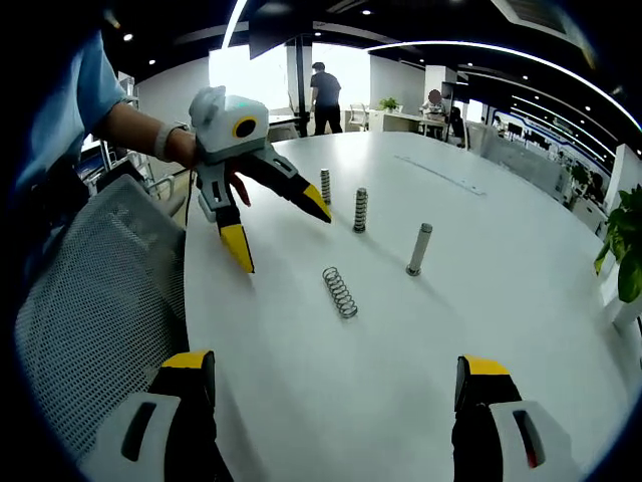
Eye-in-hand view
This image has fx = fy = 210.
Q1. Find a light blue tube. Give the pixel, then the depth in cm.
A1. This image doesn't seem to have a light blue tube in it.

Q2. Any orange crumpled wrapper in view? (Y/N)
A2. N

Q3. Estimate how far from the lens the spring @ (338,291) is. Give it in cm.
A3. About 19.7cm

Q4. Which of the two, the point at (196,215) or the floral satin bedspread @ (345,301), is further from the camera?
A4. I can't spot any floral satin bedspread.

Q5. Find the depth of the pin @ (418,248). Give it in cm.
A5. About 19.8cm

